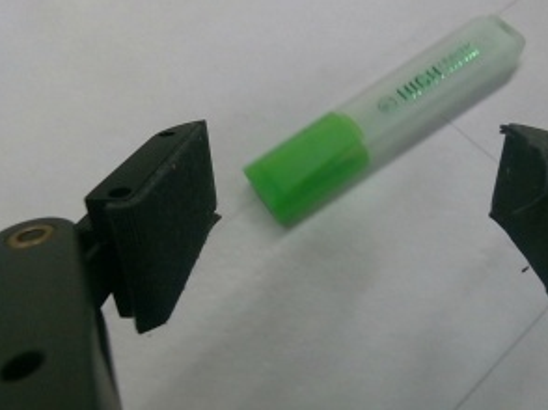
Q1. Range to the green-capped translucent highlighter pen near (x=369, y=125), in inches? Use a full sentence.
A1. The green-capped translucent highlighter pen near (x=369, y=125) appears at a camera distance of 5.7 in.

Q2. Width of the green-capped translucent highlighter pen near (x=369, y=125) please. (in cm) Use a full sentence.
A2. Width-wise, the green-capped translucent highlighter pen near (x=369, y=125) comes in at 2.5 cm.

